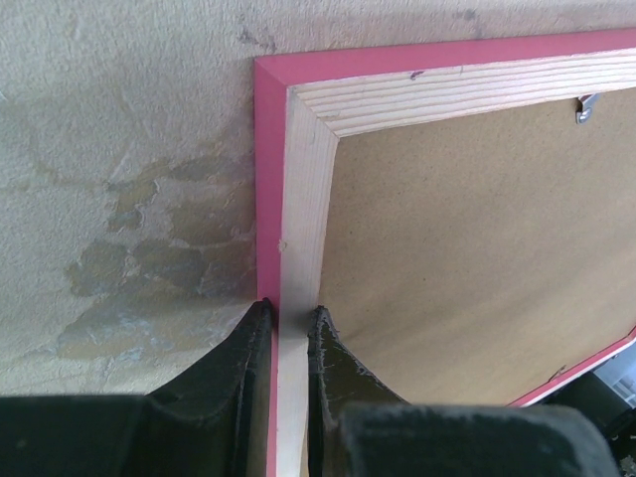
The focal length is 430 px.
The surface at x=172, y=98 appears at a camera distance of 0.098 metres.
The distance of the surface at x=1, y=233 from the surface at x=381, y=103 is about 0.095 metres.
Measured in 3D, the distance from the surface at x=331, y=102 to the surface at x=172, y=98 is 0.037 metres.
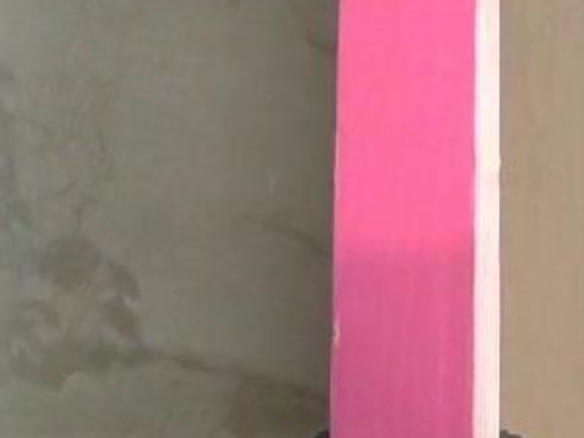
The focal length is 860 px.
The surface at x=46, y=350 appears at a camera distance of 0.293 metres.
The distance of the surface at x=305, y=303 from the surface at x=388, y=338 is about 0.239 metres.
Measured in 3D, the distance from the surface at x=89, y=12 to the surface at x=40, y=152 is 0.052 metres.
